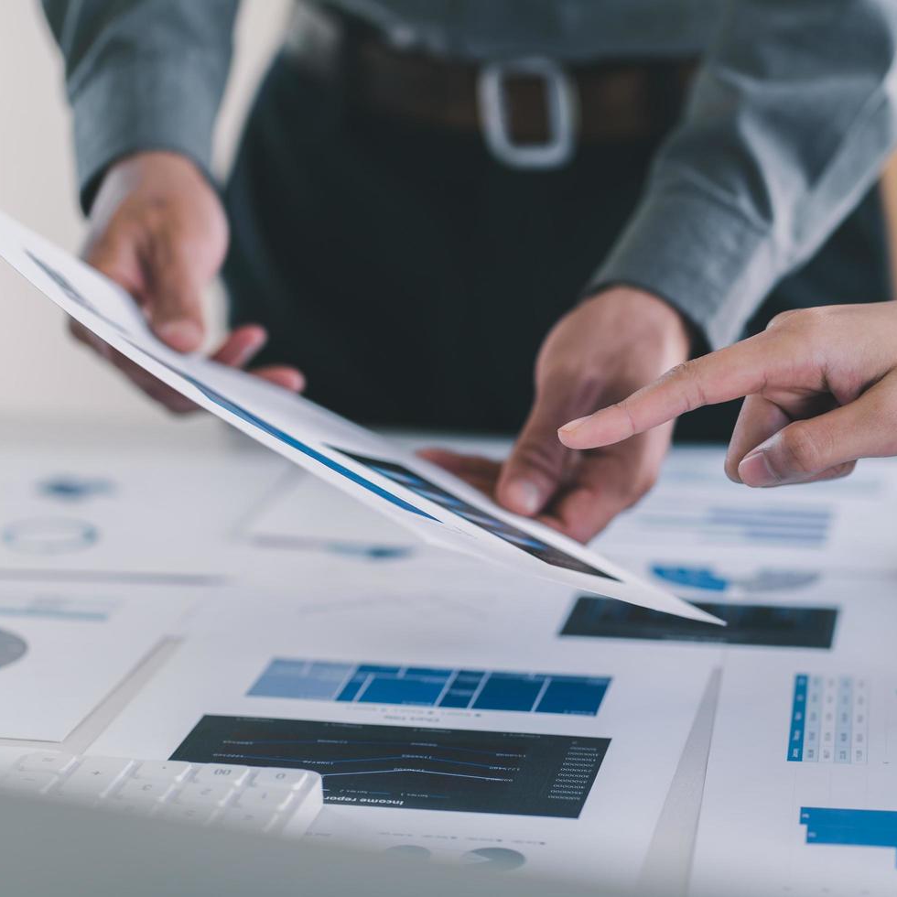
object width the silver belt buckle at 553,100 ... 6 cm
spatial distance the silver belt buckle at 553,100 to the white computer keyboard at 178,791 ... 55 cm
distant one of the white computer keyboard at 178,791, the silver belt buckle at 553,100 ... The silver belt buckle
